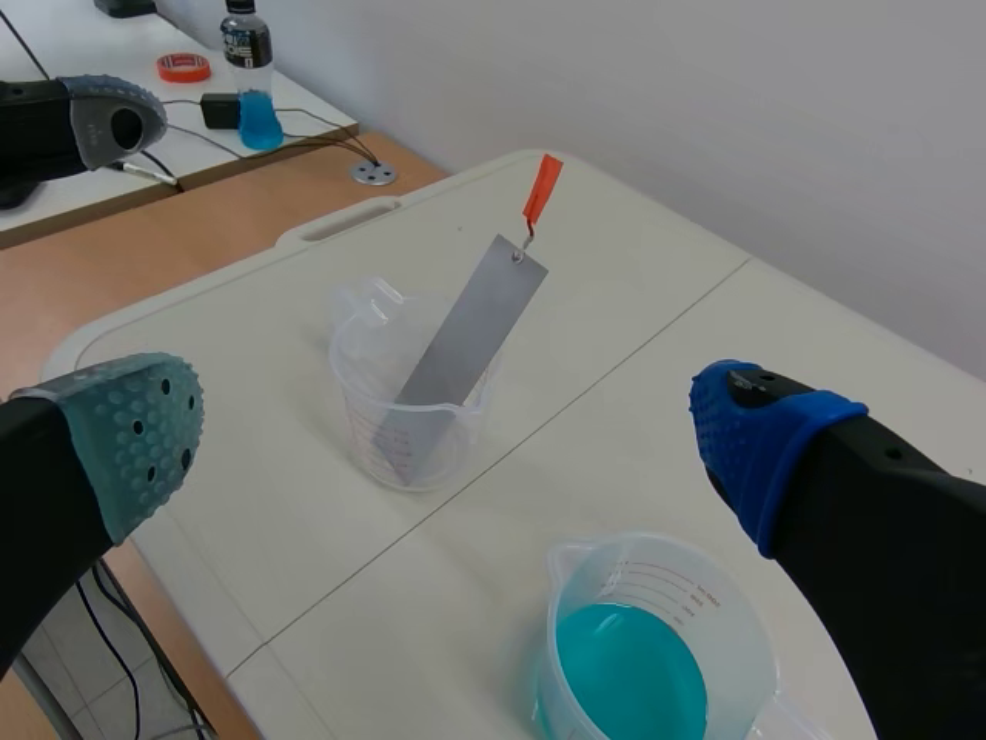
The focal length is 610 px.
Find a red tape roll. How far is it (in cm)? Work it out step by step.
Location: (182, 65)
Edges: (156, 68), (210, 68)
Span in the image = 210 - 156 = 54 px
Physical span ≈ 9.5 cm
Distance from the camera = focal length * physical span / span in the image = 610 * 9.5 / 54 = 107.3 cm
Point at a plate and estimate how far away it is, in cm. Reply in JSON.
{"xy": [466, 324], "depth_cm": 34.3}
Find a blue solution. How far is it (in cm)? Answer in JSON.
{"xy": [640, 655], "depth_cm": 29.3}
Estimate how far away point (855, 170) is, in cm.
59.9
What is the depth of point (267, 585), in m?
0.311
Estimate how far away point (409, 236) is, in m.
0.529
